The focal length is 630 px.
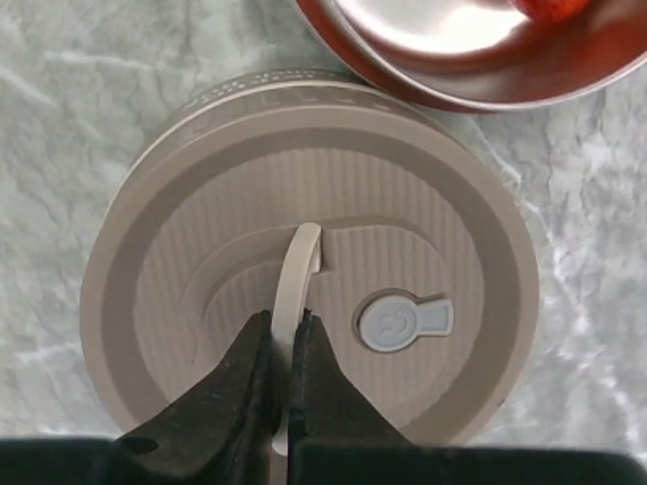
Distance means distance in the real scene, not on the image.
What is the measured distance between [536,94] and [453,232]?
0.132ft

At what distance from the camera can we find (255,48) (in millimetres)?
189

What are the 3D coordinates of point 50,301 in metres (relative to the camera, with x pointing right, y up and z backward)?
(-0.094, -0.020, -0.211)

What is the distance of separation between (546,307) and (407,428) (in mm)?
98

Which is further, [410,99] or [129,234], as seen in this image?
[410,99]

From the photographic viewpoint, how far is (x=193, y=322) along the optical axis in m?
0.154

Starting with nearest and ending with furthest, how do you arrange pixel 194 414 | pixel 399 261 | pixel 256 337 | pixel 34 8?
pixel 194 414, pixel 256 337, pixel 399 261, pixel 34 8

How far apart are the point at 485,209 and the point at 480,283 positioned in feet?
0.068

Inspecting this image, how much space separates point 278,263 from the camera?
0.147 meters

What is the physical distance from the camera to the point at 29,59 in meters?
0.180

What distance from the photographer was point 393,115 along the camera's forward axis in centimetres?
13.7

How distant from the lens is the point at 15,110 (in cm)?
18.5

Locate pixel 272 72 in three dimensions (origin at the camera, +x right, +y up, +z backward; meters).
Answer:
(-0.014, 0.046, -0.172)

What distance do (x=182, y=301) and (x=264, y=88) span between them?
0.055 meters

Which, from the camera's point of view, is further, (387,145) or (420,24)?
(420,24)

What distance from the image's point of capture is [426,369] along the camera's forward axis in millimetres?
169

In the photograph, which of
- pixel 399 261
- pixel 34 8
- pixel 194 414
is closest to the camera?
pixel 194 414

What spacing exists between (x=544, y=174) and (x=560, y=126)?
17 millimetres

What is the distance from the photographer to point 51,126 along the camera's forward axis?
0.188 metres

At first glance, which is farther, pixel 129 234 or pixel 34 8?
pixel 34 8

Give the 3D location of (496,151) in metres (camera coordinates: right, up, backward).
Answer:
(0.059, 0.031, -0.215)

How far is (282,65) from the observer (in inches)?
7.57

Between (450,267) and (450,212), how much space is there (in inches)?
0.58
